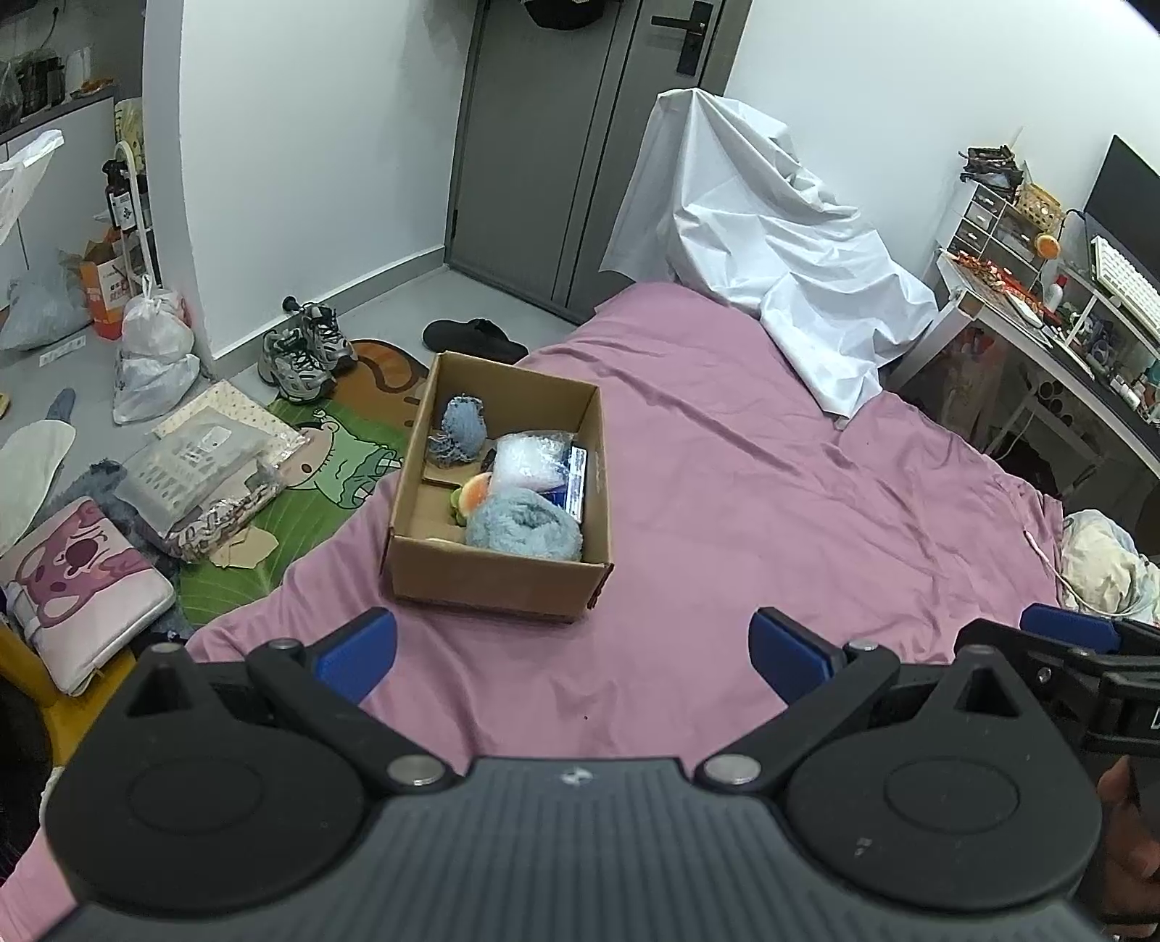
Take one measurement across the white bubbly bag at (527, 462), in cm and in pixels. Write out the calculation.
True span ≈ 6.2 cm
Endpoints: (493, 462), (568, 462)
Apparent span = 568 - 493 = 75 px
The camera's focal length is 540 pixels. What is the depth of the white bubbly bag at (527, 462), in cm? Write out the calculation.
Distance = focal length · true span / apparent span = 540 · 6.2 / 75 = 44.6 cm
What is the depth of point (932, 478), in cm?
62.1
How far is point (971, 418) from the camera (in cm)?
94.8
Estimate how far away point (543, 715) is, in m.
0.36
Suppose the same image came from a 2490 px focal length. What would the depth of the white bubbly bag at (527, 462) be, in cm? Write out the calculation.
Distance = focal length · true span / apparent span = 2490 · 6.2 / 75 = 205.8 cm
